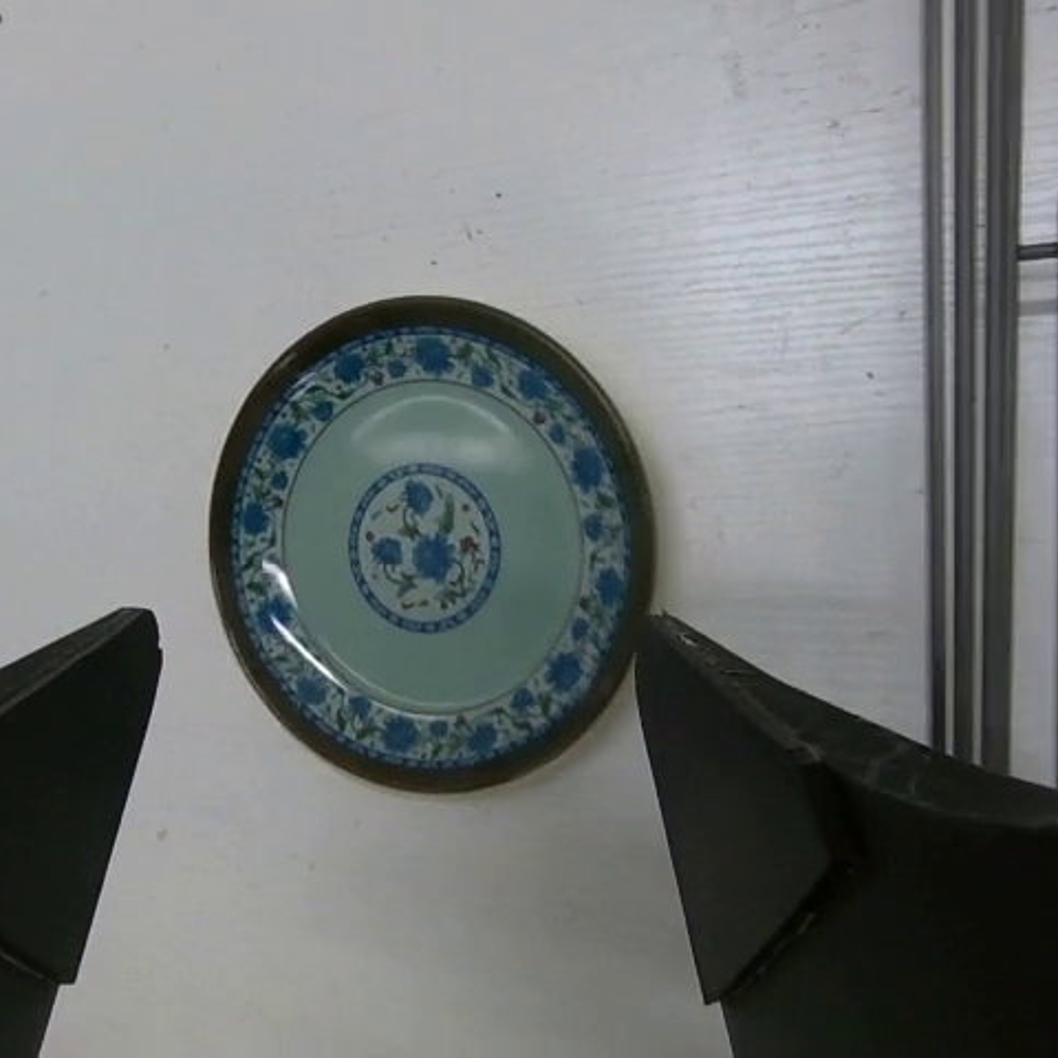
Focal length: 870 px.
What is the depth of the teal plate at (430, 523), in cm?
28.1
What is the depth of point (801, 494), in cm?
23.6
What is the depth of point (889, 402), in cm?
22.6
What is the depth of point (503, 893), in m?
0.279
